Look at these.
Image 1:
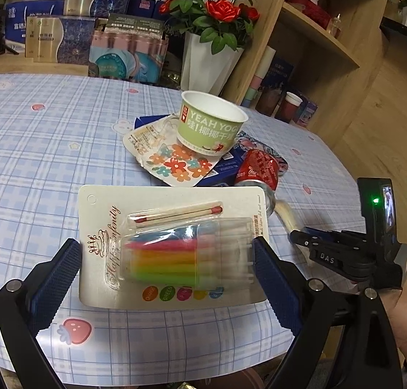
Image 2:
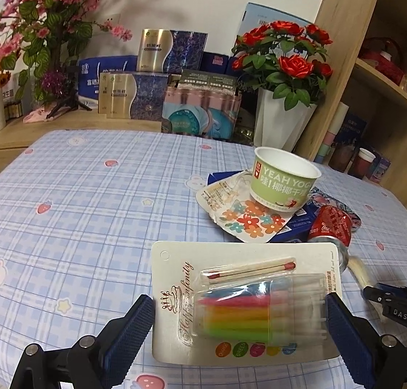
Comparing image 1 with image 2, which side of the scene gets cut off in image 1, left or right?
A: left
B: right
A
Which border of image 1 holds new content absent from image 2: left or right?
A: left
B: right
B
